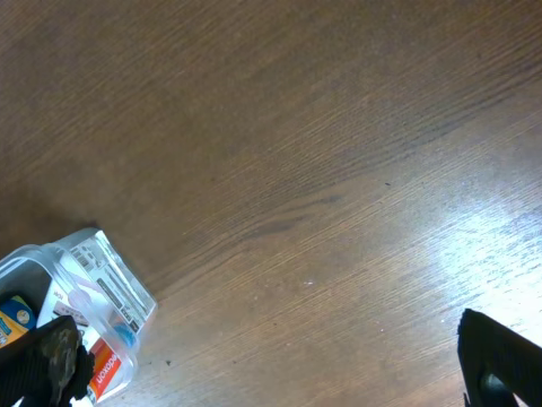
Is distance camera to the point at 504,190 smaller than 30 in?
Yes.
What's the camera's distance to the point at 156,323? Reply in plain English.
From where the picture was taken, the point at 156,323 is about 14.8 in away.
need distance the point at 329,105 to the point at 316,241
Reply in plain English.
As the crow flies, the point at 329,105 to the point at 316,241 is 4.9 in.
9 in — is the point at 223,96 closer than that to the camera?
No.
